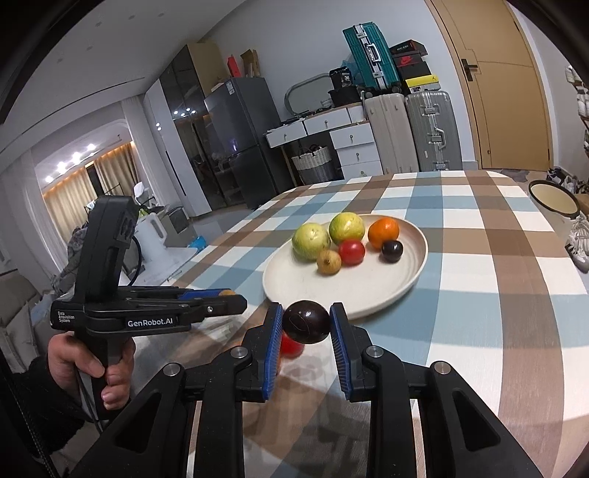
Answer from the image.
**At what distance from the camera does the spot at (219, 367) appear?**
0.07 meters

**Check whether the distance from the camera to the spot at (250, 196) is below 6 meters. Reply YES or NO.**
YES

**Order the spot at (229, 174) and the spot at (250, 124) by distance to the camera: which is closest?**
The spot at (250, 124)

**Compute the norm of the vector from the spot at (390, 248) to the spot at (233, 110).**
2.87 meters

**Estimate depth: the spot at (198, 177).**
3.40 meters

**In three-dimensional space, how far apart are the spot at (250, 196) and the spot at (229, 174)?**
0.57 meters

